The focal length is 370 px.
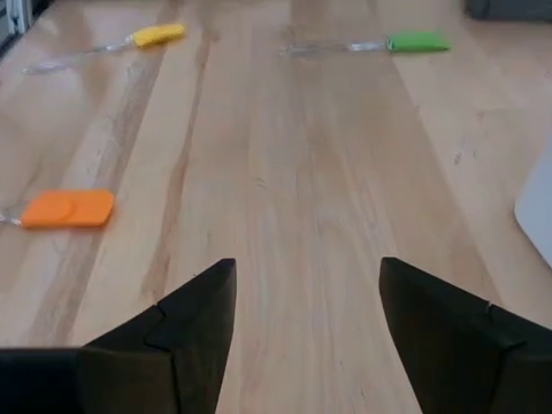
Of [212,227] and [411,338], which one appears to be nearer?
[411,338]

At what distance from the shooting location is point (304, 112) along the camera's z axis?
0.321 metres

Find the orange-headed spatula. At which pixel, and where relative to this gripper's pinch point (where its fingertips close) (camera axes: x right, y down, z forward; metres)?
(70, 207), offset (-0.147, -0.019, 0.139)

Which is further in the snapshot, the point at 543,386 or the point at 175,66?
the point at 175,66

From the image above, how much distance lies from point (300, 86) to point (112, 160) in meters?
0.177

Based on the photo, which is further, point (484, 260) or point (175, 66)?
point (175, 66)

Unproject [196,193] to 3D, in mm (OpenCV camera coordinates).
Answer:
(-56, -9, 262)

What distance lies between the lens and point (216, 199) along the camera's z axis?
0.258 meters

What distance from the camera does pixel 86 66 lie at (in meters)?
0.387

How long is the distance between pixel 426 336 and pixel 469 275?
155 millimetres

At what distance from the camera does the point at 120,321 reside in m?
0.202

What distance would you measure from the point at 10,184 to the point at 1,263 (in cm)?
7.5

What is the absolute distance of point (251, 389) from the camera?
0.582ft

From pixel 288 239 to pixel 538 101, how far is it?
256mm

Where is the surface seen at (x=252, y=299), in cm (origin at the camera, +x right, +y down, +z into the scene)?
(-1.3, 5.2, 20.8)

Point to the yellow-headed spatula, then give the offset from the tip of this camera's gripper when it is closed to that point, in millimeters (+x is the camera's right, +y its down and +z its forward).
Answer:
(156, 36), offset (-140, -208, 301)

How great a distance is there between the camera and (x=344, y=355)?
186mm

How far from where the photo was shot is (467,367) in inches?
2.63

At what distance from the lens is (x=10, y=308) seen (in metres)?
0.209
